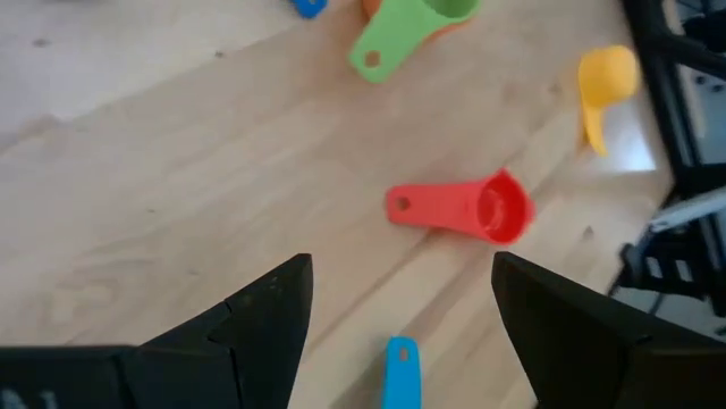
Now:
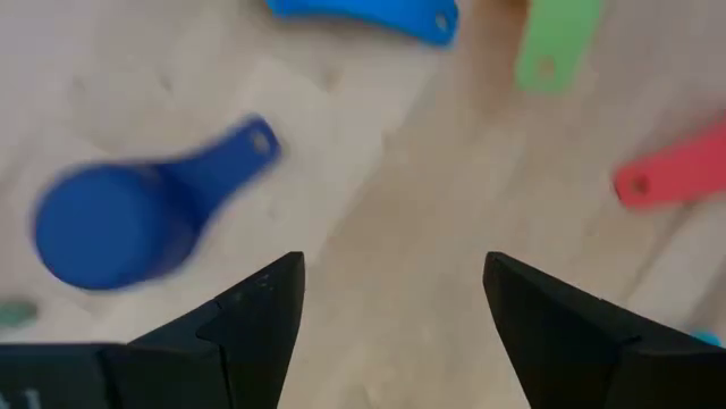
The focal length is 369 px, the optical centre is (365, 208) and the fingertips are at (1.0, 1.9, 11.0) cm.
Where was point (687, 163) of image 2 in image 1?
[437, 200]
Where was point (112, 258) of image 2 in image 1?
out of view
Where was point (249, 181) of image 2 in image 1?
out of view
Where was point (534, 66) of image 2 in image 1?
[364, 55]
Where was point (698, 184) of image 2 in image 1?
[442, 220]
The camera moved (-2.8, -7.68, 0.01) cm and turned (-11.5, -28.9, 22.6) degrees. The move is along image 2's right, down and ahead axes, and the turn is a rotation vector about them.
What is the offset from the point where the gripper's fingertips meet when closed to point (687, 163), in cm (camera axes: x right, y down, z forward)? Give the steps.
Match in image 1: (437, 200)
Lens distortion: small
Without the rotation = (437, 200) rotated by (11.5, 28.9, -22.6) degrees = (646, 31)
Parallax in y = 31 - 163 = -132 px
Pixels from centre = 31 - 208 = -177 px
Depth = (focal length * move down - pixels from centre * move ahead) / parallax = (369 * (-7.68) - (-177) * 0.01) / (-132) = (-2833.92 - (-1.77)) / (-132) = -2832.15 / (-132) = 21.5 cm
Right of the camera: about 19.1 cm
Down from the camera: about -2.7 cm
From the fingertips = (right, down, depth) - fingertips = (19.1, -2.7, 21.5) - (1.0, 1.9, 11.0) = (18.1, -4.6, 10.5) cm
Would the fingertips close on that exact spot? no
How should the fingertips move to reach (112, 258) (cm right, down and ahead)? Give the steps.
Match in image 1: out of view, so can't triangulate
Depth by eye: about 17.6 cm
Right of the camera = (x - centre x) * depth / focal length = (112 - 365) * 17.6 / 369 = -12.1 cm
Down from the camera = (y - centre y) * depth / focal length = (258 - 208) * 17.6 / 369 = 2.4 cm
From the fingertips = (right, down, depth) - fingertips = (-12.1, 2.4, 17.6) - (1.0, 1.9, 11.0) = (-13.1, 0.5, 6.6) cm
Would the fingertips close on that exact spot? no
